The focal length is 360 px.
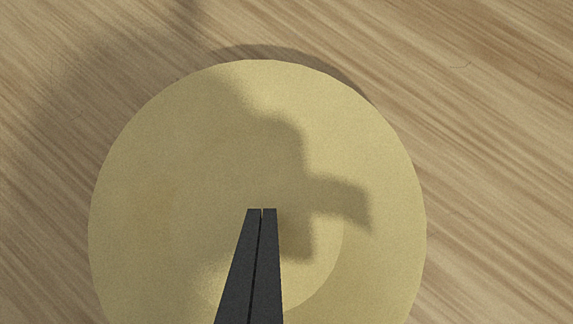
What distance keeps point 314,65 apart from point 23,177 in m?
0.174

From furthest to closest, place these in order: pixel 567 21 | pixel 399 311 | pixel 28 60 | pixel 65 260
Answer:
pixel 28 60
pixel 65 260
pixel 567 21
pixel 399 311

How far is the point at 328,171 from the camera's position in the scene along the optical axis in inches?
6.82

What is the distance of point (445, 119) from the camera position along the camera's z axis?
173mm

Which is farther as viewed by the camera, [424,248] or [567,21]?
[567,21]

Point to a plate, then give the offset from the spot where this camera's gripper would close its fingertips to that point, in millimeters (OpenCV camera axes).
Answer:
[257,160], offset (-3, -28, 10)

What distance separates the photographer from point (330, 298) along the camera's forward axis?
0.162 metres

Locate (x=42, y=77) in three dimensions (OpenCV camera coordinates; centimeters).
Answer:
(-14.3, -5.0, 21.0)

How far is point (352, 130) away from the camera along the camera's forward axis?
0.541 feet

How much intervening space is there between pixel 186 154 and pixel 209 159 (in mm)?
12

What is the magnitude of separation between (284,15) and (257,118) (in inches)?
2.38

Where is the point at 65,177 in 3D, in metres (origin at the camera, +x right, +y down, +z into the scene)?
(-0.122, 0.009, 0.199)

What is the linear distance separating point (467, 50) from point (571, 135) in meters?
0.060

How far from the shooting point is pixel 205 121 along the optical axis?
0.591 feet

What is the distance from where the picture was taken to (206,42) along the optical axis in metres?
0.198

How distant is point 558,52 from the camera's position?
0.170 meters

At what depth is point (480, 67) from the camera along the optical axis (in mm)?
174

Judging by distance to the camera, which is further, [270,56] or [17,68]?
[17,68]
